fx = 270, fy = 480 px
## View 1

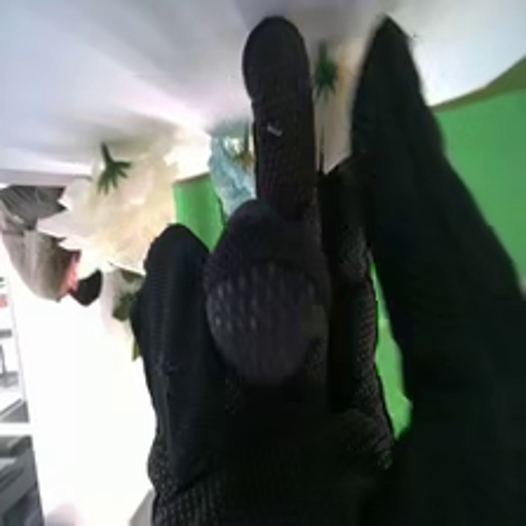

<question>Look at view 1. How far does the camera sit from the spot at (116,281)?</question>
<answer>Roughly 263 centimetres.</answer>
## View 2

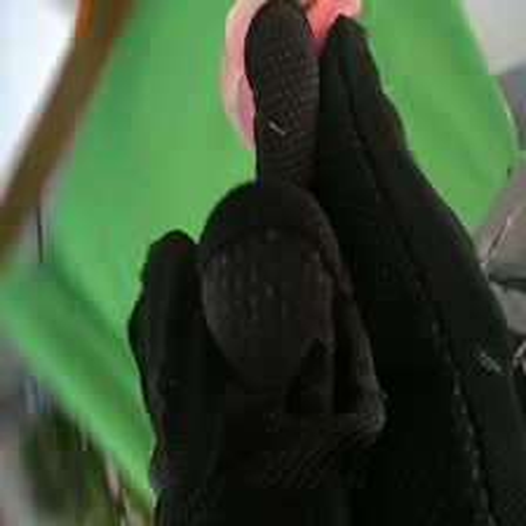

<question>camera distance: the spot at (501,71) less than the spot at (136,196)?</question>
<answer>No.</answer>
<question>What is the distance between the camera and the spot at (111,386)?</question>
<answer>Roughly 120 centimetres.</answer>
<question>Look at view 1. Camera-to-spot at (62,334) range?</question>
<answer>Roughly 257 centimetres.</answer>
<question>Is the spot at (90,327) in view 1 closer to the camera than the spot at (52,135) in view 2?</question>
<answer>No.</answer>
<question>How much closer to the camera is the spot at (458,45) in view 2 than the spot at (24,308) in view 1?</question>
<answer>146 centimetres.</answer>
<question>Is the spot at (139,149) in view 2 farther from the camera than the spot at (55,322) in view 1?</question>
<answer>No.</answer>
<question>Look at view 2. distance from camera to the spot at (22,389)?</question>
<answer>Roughly 231 centimetres.</answer>
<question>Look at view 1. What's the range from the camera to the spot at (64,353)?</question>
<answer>Roughly 259 centimetres.</answer>
